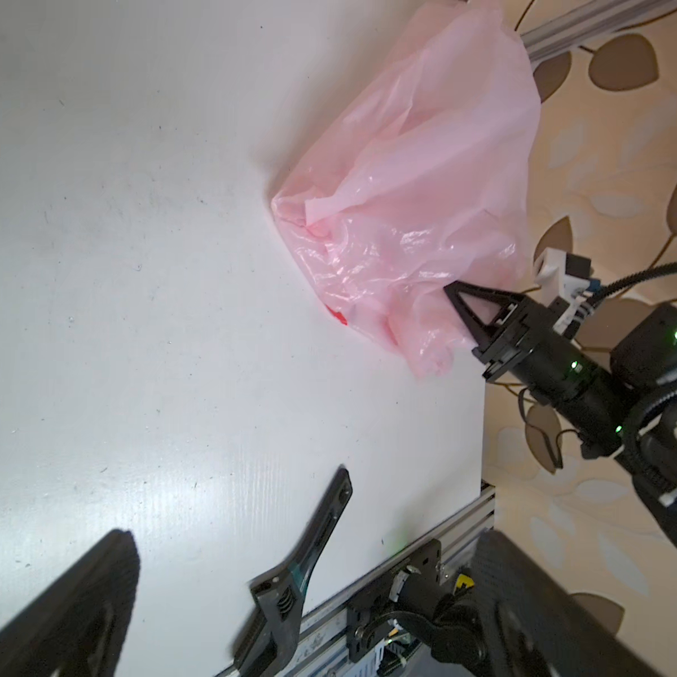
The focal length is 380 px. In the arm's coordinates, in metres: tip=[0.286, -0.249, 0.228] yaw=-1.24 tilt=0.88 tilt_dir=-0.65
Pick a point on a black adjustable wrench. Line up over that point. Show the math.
Black adjustable wrench: at (294, 580)
Where the gripper would land: (78, 414)
Error right in the image ≈ 0.175 m
Error up in the image ≈ -0.174 m
Image right, in the arm's axes = (cos(yaw), sin(yaw)) = (cos(-1.24), sin(-1.24)) = (0.325, -0.946)
Image up, in the arm's axes = (-sin(yaw), cos(yaw)) = (0.946, 0.325)
Move = error right × image right + error up × image up = 0.175 × (0.325, -0.946) + (-0.174) × (0.946, 0.325) = (-0.108, -0.222) m
New position = tip + move = (0.286, -0.249) + (-0.108, -0.222) = (0.178, -0.471) m
Distance to move = √((-0.108)² + (-0.222)²) = 0.247 m
Lined up already (within 0.02 m)? 0.247 ≥ 0.02, so no
